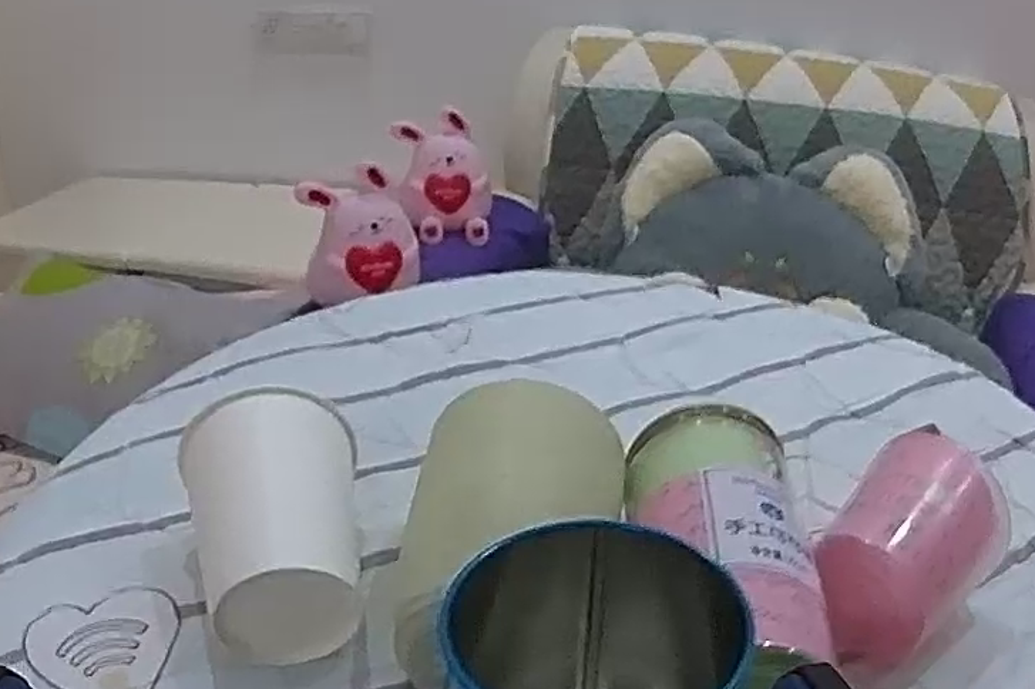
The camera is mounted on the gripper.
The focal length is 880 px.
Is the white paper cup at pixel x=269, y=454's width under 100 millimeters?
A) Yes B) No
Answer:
A)
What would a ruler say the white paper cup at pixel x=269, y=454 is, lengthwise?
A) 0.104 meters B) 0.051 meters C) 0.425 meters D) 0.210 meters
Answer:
A)
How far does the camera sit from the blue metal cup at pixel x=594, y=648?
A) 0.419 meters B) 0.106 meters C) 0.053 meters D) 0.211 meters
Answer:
D)
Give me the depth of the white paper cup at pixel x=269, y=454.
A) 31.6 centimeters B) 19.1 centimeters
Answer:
A)
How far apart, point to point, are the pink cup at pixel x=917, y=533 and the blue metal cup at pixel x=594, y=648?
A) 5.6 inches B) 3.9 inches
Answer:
A)
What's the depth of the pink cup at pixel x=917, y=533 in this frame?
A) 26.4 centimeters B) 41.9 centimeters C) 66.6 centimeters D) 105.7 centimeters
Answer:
A)
